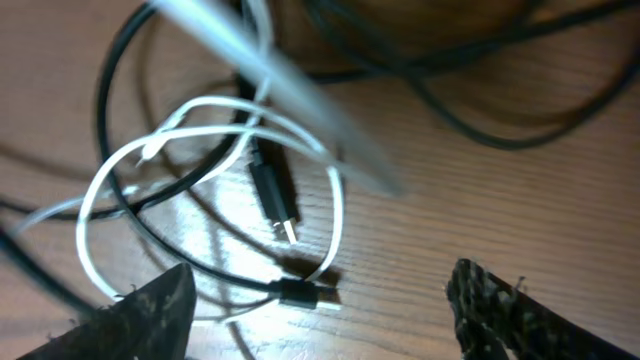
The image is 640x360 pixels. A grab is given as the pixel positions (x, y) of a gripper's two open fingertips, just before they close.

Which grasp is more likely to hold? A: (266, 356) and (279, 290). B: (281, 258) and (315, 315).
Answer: B

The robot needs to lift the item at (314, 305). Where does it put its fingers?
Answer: [[288, 321], [303, 246]]

